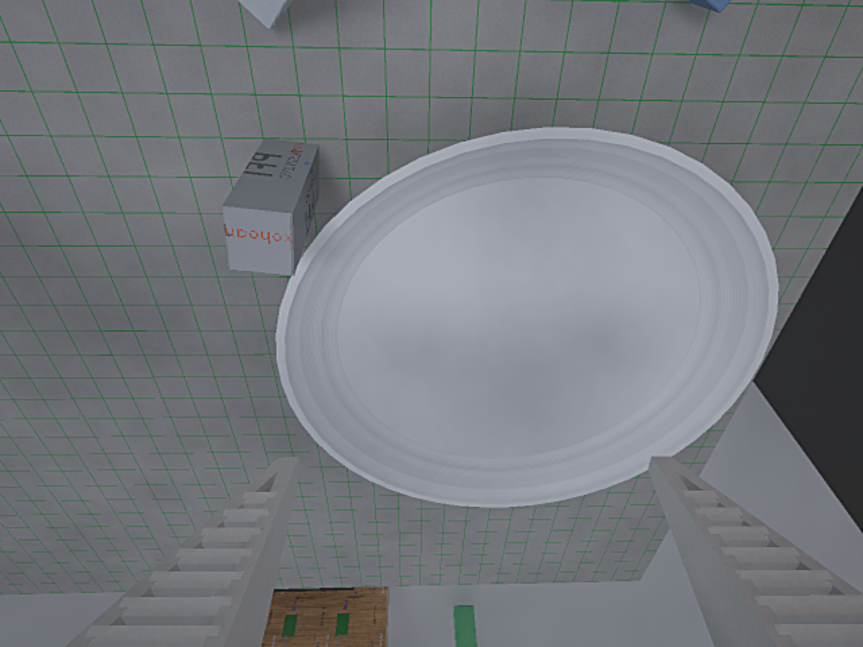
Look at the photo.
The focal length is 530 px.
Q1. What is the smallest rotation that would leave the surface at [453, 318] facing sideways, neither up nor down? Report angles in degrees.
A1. 90

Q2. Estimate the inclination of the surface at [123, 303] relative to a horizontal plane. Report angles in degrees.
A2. 0

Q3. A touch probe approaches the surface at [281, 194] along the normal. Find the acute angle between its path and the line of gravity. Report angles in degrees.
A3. 90

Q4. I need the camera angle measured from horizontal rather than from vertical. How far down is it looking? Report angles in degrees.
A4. 51

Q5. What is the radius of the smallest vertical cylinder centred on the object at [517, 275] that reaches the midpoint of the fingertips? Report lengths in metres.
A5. 0.10

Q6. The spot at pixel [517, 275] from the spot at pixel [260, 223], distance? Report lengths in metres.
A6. 0.14

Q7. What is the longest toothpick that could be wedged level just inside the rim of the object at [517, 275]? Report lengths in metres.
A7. 0.25

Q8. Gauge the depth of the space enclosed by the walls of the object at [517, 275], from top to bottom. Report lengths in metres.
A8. 0.02

